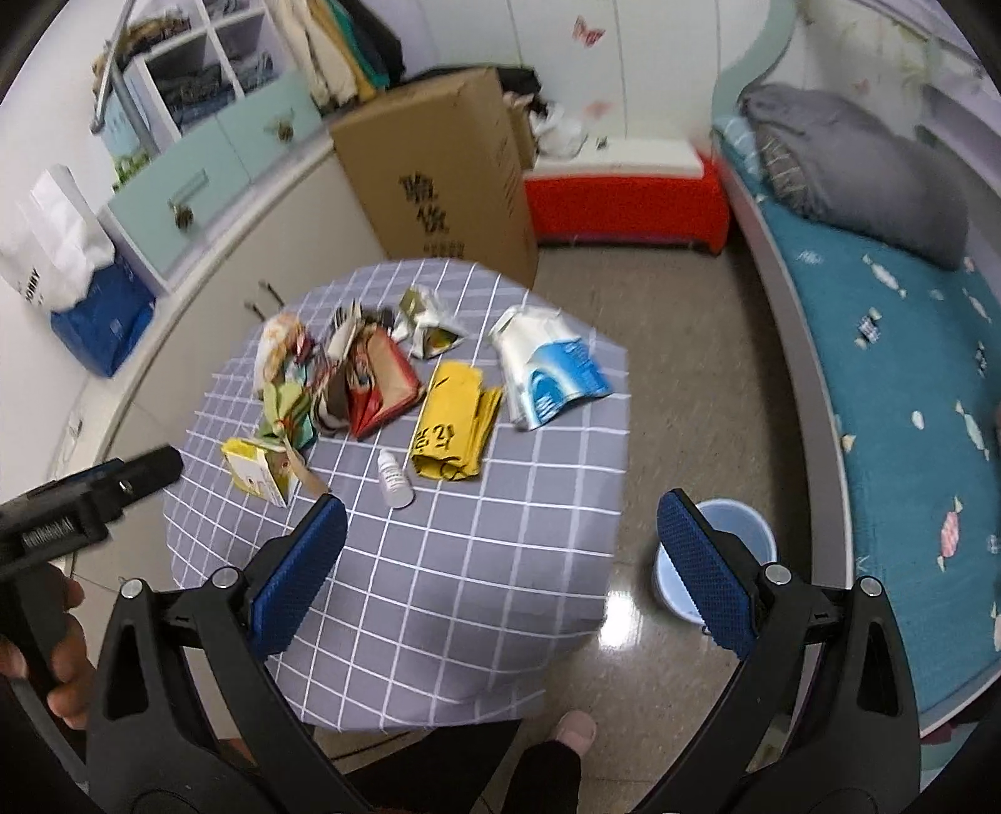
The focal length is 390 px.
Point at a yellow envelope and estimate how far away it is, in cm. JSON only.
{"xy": [460, 411], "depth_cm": 30.4}
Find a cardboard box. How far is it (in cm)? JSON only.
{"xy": [429, 156], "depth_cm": 90.7}
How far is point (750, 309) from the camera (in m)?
1.174
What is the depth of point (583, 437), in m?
0.308
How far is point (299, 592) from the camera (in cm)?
7.5
